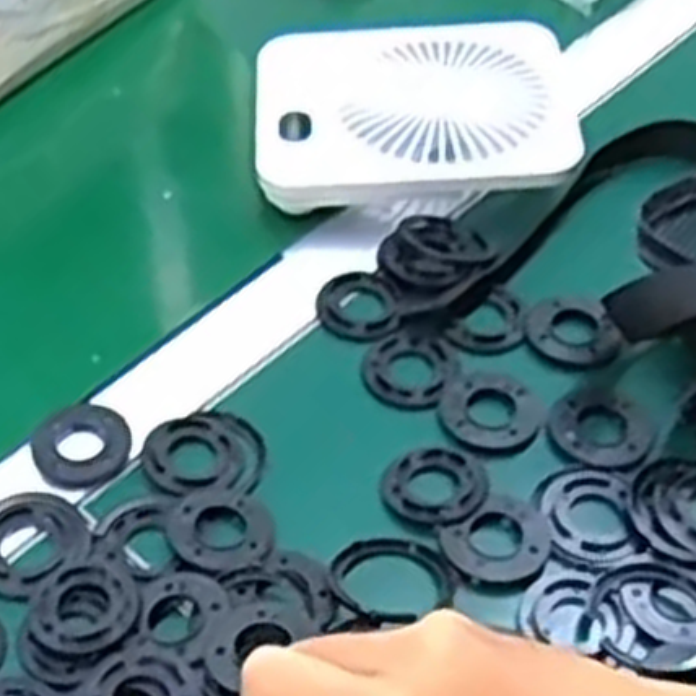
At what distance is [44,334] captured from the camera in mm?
599

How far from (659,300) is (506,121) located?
0.169 m

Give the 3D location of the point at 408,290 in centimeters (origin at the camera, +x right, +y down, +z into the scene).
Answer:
(2.9, -2.8, 62.2)

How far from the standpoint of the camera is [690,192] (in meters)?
0.607

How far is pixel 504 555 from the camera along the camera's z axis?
1.710 ft

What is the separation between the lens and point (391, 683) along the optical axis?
0.323m

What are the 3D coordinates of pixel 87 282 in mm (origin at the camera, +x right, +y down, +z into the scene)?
(-131, -33, 627)

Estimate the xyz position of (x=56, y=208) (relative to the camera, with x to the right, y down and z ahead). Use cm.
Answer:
(-15.9, -7.5, 68.2)

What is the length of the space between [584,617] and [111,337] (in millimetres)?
254

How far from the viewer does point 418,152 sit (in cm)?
65.2

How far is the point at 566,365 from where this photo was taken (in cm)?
59.8

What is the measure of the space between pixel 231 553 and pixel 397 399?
0.117 meters

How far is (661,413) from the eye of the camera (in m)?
0.574

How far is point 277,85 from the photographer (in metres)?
0.685

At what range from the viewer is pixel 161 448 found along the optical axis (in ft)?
1.814
